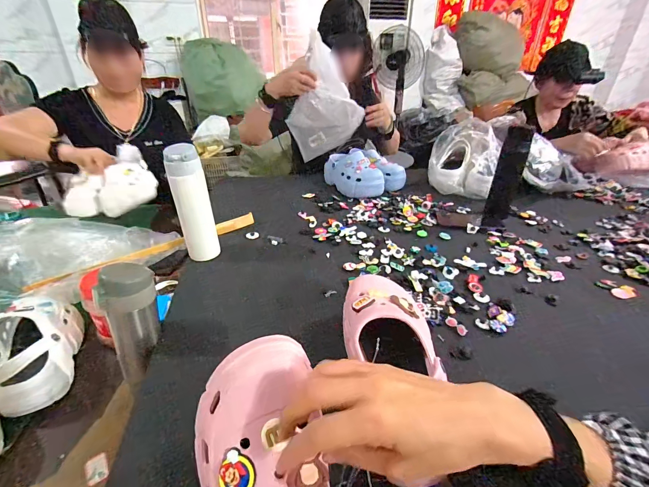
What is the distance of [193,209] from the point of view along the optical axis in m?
0.59

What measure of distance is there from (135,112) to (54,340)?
3.070 ft

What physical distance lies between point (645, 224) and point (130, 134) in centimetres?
160.8

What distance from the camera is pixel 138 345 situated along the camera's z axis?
457 mm

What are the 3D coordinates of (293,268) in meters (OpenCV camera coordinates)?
(-0.063, 0.050, 0.639)

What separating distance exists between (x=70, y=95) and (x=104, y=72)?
0.18 meters

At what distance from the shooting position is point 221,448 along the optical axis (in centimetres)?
25.0

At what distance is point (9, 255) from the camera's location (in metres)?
0.63

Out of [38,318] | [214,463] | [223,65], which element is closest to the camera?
[214,463]

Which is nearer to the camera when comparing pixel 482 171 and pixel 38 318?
pixel 38 318

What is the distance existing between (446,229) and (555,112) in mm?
967

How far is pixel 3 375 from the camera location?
446 mm

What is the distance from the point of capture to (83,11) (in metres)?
0.93

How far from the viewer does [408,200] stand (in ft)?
2.93

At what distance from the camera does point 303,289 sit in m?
0.58

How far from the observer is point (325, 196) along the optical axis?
0.96 meters

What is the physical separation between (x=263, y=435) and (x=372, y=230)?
0.57 meters

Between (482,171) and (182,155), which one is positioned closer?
(182,155)

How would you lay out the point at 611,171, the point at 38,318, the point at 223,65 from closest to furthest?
the point at 38,318, the point at 611,171, the point at 223,65

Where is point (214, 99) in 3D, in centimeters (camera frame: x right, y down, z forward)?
(-89.2, -116.5, 253.7)

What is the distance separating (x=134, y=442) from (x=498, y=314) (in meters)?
0.57

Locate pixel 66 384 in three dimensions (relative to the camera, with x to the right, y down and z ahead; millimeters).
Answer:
(-405, 221, 492)

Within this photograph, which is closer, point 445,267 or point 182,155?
point 182,155
